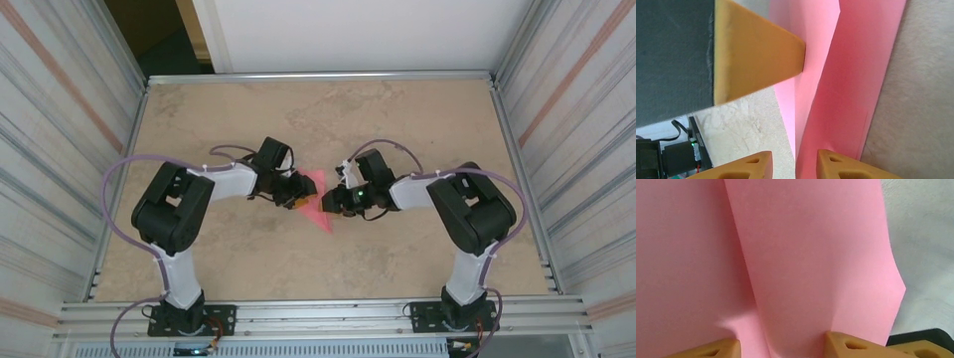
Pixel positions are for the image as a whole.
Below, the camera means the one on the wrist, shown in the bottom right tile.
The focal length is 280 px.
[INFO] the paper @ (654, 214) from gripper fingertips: 59 millimeters.
